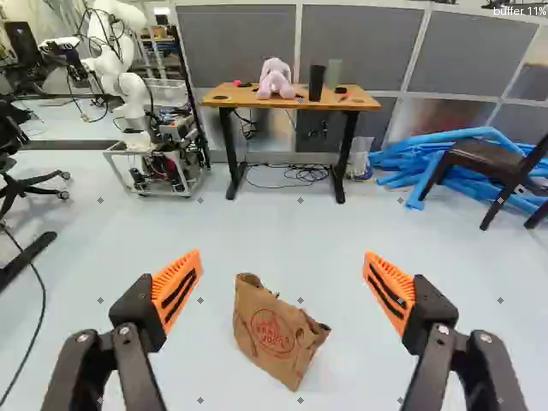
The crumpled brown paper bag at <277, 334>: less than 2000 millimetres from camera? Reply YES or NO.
YES
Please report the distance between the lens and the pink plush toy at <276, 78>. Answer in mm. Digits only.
1183
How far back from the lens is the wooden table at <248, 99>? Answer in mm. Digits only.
1237
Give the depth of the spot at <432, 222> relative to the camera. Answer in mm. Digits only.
1437
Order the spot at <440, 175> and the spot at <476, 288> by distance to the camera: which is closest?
spot at <476, 288>
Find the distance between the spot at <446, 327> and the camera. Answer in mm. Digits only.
110
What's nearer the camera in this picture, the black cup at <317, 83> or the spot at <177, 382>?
spot at <177, 382>
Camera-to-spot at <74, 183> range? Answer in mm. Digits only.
1837
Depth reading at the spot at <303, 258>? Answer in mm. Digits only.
1218
